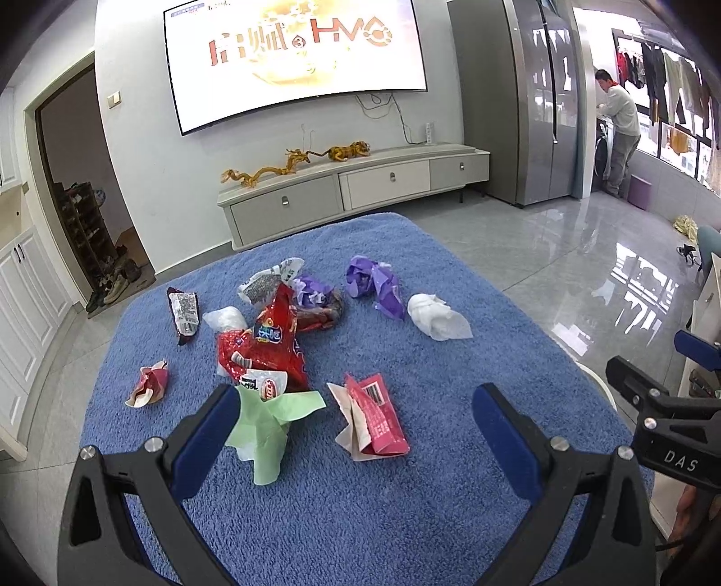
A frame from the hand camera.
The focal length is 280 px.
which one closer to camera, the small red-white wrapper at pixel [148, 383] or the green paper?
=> green paper
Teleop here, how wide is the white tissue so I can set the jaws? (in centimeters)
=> 3.3
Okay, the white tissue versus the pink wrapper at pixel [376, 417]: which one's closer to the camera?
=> pink wrapper
